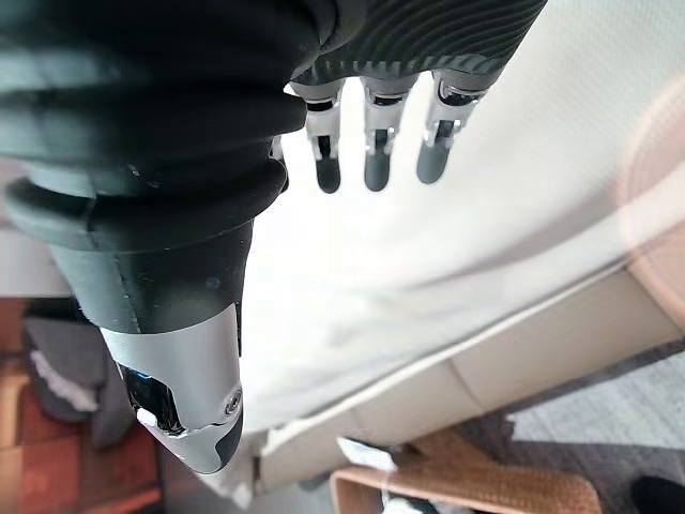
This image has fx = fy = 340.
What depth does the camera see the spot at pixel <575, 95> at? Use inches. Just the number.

8.8

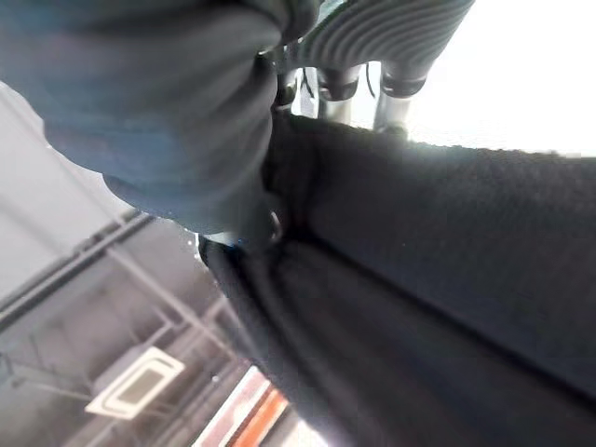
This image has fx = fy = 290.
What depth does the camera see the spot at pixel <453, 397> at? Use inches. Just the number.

2.6

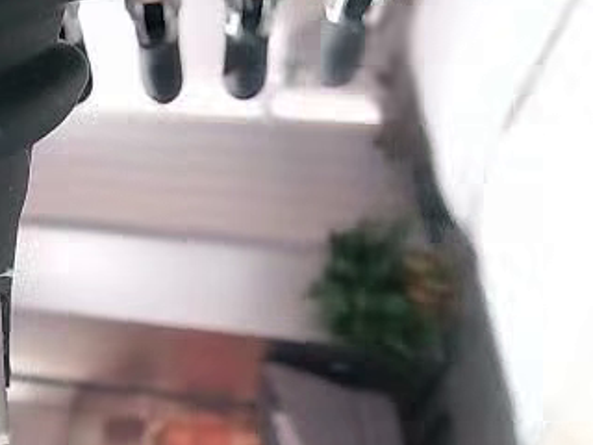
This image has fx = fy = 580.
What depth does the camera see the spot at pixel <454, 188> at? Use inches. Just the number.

49.3

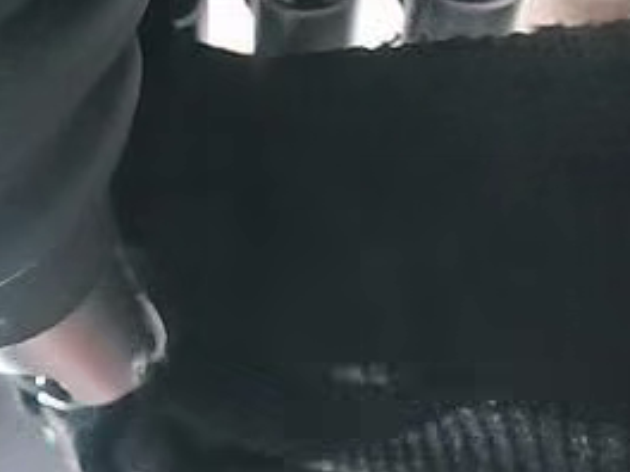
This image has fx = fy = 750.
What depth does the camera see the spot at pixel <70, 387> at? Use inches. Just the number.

3.4

